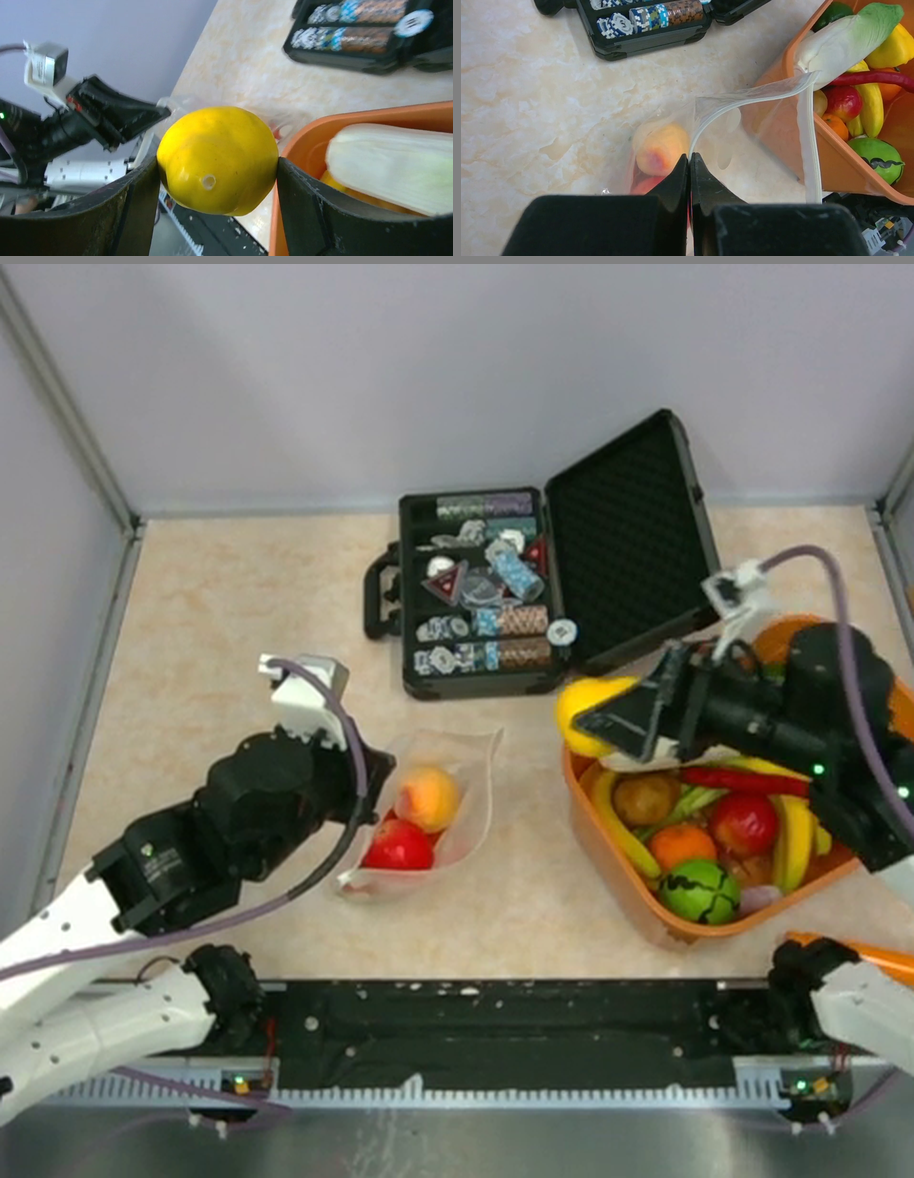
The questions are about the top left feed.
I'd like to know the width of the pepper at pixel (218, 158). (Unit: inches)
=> Around 2.7 inches.
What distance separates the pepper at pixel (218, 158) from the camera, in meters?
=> Around 0.113 meters.
